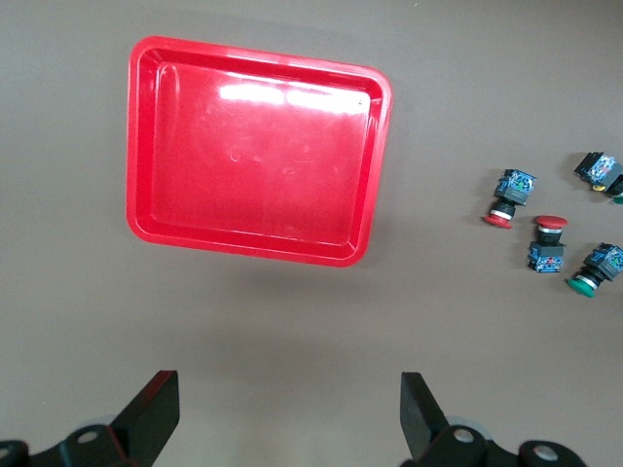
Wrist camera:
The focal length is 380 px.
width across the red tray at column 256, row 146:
13 inches
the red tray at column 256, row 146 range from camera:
20 inches
